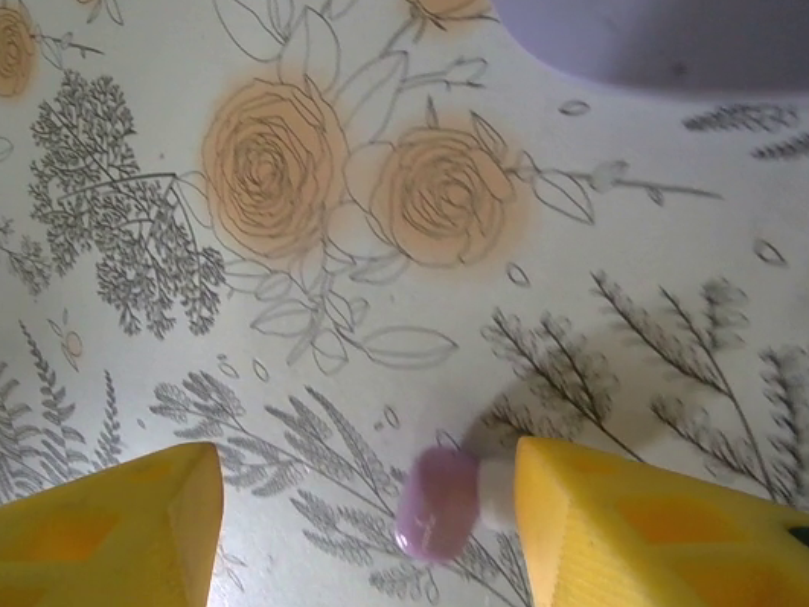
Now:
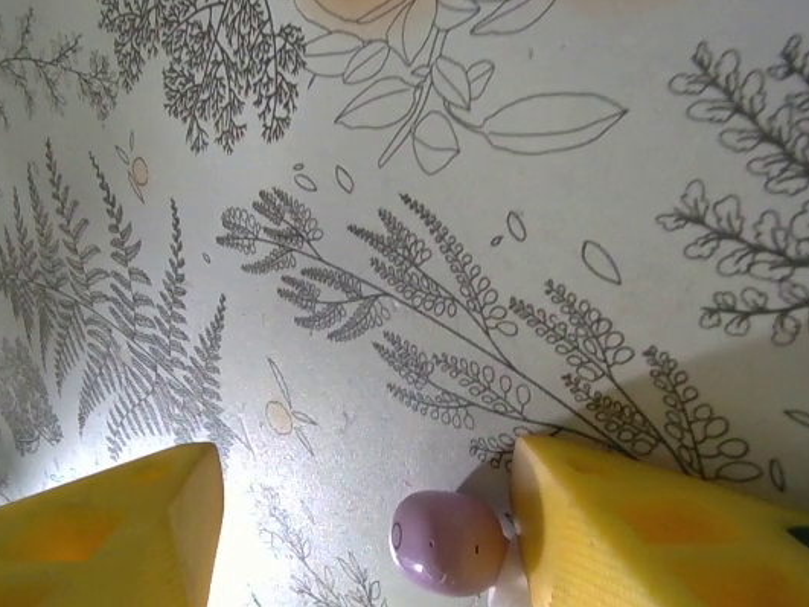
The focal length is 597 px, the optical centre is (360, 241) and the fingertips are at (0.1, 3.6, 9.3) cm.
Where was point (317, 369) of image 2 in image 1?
[244, 519]
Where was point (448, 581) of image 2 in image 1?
out of view
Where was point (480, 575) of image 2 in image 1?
out of view
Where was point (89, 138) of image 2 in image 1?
[19, 308]
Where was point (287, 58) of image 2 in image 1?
[209, 273]
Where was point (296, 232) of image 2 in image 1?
[221, 408]
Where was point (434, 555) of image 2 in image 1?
out of view
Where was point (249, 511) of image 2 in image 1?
out of view
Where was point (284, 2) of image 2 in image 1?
[205, 230]
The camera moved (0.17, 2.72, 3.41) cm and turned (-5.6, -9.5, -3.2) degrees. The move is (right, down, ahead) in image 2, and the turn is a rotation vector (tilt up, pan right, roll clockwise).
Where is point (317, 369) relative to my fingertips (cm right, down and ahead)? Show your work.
In image 1: (244, 519)
Lens distortion: small
With the camera's turn undone = (244, 519) rotated by (5.6, 9.5, 3.2) degrees = (334, 443)
Disparity in y = 443 - 369 = 74 px
Pixels from centre = 443 - 241 = 202 px
Depth = (focal length * move down - pixels from centre * move ahead) / disparity = (597 * 2.72 - 202 * 3.41) / 74 = (1623.84 - 688.82) / 74 = 935.02 / 74 = 12.6 cm
Right of the camera = (x - centre x) * depth / focal length = (317 - 360) * 12.6 / 597 = -0.9 cm
Down from the camera = (y - centre y) * depth / focal length = (369 - 241) * 12.6 / 597 = 2.7 cm
Offset = (right, down, depth) - fingertips = (-0.9, 2.7, 12.6) - (0.1, 3.6, 9.3) = (-1.0, -0.9, 3.3) cm
Is that point where the fingertips would close? no
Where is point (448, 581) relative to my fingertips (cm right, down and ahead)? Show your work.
In image 1: out of view, so can't triangulate
Depth: about 9.3 cm
Right of the camera = (x - centre x) * depth / focal length = (448 - 360) * 9.3 / 597 = 1.4 cm
Down from the camera = (y - centre y) * depth / focal length = (581 - 241) * 9.3 / 597 = 5.3 cm
Offset = (right, down, depth) - fingertips = (1.4, 5.3, 9.3) - (0.1, 3.6, 9.3) = (1.3, 1.7, 0.0) cm
Is that point where the fingertips would close? maybe
